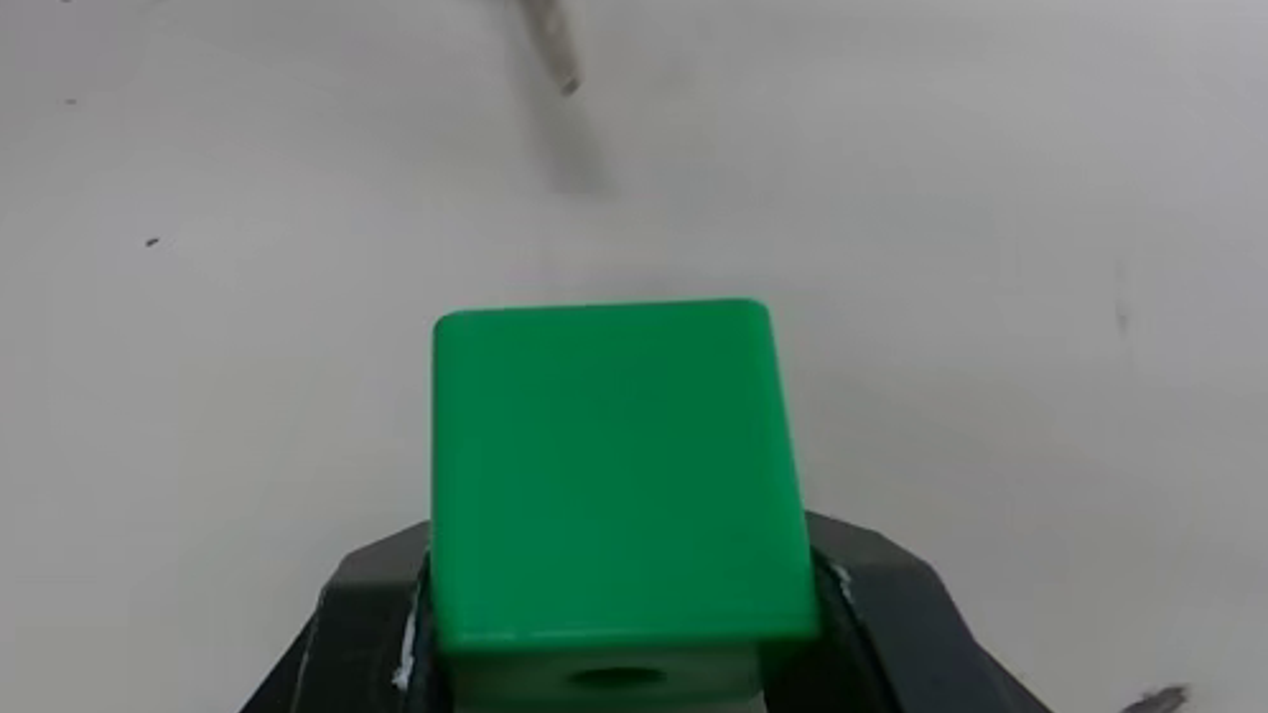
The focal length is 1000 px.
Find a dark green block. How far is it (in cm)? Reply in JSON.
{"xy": [617, 497], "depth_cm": 7.5}
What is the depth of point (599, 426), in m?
0.078
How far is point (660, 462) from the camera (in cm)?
7.6
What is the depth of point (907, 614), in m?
0.070
